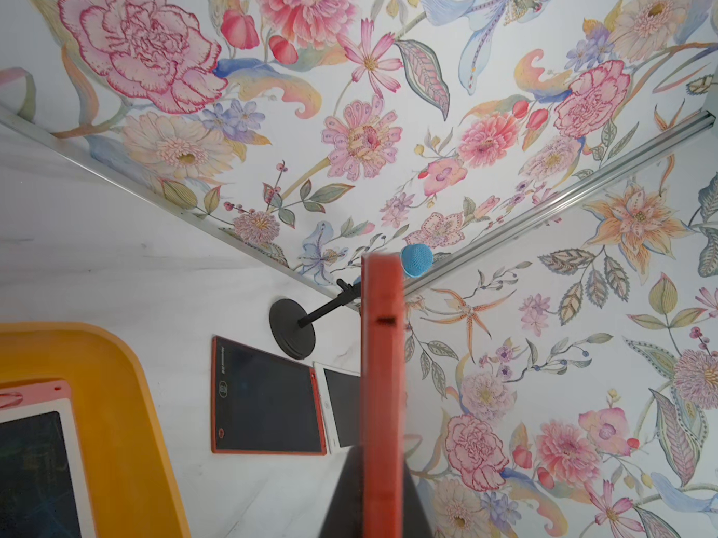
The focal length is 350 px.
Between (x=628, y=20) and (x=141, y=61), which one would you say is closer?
(x=141, y=61)

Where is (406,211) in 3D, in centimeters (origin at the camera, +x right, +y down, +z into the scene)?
(10.4, -11.8, 75.6)

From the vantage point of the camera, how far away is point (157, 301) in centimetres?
44.3

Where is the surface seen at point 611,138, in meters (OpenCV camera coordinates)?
(0.566, -0.273, 0.750)

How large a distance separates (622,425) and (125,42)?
987mm

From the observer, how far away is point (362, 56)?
18.79 inches

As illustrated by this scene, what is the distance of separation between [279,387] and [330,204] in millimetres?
323

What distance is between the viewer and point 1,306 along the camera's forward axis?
1.029 ft

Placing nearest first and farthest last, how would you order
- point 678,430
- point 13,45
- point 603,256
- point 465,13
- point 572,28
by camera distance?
point 13,45, point 465,13, point 572,28, point 678,430, point 603,256

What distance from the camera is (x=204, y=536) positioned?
0.363m

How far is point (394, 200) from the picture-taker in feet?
2.355

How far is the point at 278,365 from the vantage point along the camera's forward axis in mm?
578

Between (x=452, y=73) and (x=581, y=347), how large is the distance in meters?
0.610

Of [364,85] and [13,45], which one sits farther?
[364,85]

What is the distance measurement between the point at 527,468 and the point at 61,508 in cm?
77.6

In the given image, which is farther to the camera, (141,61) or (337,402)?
(337,402)

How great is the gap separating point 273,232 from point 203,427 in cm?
36.8

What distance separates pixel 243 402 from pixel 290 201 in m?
0.331

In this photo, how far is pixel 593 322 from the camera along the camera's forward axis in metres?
0.756

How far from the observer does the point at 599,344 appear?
0.736 meters

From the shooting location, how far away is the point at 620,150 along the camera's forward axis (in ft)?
2.606

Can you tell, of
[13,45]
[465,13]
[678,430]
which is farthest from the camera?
[678,430]

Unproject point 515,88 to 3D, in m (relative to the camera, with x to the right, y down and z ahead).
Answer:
(0.267, -0.288, 0.582)
